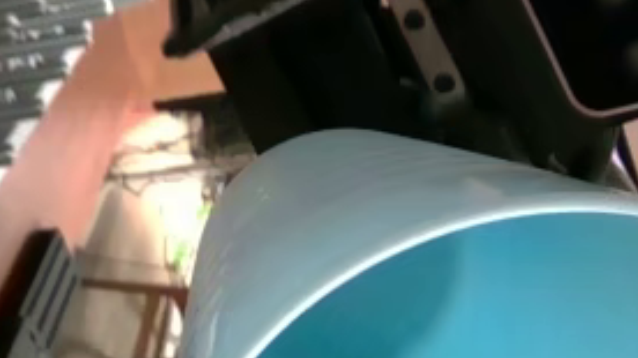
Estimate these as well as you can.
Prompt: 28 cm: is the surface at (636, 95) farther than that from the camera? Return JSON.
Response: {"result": false}

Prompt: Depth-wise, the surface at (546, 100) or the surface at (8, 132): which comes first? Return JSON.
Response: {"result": "surface at (546, 100)"}

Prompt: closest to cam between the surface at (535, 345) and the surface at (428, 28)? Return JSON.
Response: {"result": "surface at (535, 345)"}

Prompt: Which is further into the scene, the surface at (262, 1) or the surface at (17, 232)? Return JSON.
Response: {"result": "surface at (17, 232)"}

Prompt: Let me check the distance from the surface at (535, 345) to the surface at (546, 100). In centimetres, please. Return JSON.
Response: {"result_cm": 9.0}

